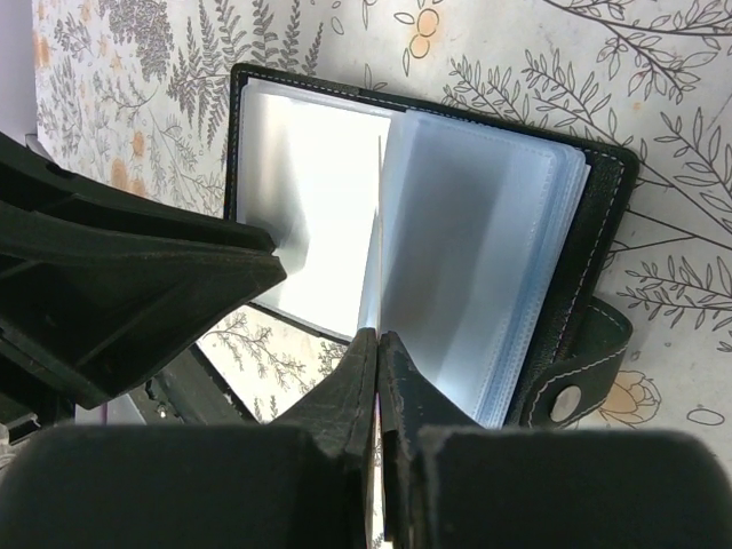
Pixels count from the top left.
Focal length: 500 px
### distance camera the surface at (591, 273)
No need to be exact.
Approximately 13 cm.

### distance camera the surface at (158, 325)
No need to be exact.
Approximately 19 cm.

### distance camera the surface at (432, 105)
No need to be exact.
Approximately 17 cm.

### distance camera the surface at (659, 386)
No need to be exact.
Approximately 13 cm.

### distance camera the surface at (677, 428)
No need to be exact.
Approximately 13 cm.

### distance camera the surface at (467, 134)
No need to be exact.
Approximately 15 cm.

